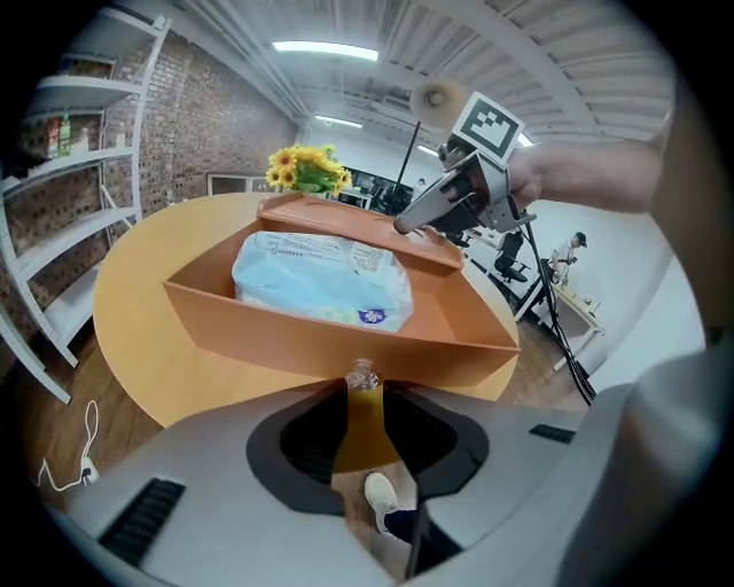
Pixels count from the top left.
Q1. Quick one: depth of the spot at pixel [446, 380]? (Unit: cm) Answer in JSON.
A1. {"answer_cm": 12.6}

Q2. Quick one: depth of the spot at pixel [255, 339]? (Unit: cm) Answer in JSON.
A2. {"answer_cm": 9.8}

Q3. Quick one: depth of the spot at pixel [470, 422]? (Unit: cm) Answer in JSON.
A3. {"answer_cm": 5.0}

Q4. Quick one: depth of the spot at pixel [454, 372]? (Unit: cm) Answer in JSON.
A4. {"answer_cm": 12.1}

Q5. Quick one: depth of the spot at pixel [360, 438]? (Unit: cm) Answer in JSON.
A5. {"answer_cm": 8.8}

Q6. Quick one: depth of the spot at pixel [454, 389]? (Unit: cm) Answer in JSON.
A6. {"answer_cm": 13.1}

